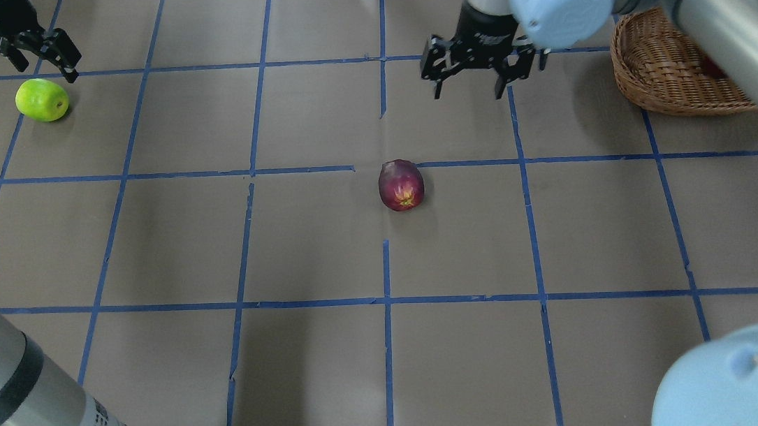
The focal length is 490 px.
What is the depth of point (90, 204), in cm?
88.8
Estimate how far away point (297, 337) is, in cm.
77.1
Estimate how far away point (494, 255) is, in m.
0.804
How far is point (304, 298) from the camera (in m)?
0.797
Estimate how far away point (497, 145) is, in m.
0.890
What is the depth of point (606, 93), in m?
0.922
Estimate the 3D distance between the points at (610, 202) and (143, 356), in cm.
80.8
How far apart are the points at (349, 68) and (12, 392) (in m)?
0.763
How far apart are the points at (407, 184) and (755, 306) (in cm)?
56.7
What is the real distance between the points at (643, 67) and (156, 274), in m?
0.955
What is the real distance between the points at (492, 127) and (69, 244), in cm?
78.8
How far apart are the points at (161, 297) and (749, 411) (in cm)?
80.0
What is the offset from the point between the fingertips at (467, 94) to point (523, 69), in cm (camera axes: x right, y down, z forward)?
6.6, -2.4, -6.1
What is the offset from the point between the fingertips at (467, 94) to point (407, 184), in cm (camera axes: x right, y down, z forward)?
-8.5, 13.6, 6.0
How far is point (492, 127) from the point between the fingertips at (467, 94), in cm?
19.7
